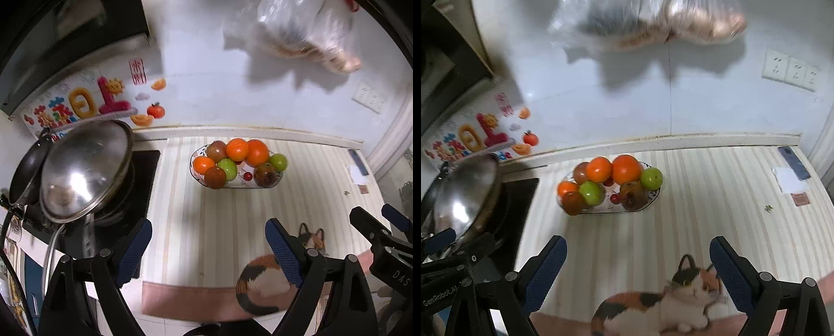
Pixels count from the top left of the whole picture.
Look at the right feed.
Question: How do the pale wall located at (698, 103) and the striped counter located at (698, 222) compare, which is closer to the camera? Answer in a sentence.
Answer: The striped counter sits closer.

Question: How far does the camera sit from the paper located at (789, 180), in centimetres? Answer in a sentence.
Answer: It's 39.5 cm away.

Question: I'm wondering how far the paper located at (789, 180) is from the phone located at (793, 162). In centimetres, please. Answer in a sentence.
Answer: They're about 10.2 cm apart.

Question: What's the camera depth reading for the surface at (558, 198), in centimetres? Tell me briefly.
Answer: Around 45.6 cm.

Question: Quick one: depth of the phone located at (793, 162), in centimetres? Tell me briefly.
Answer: Depth: 43.3 cm.

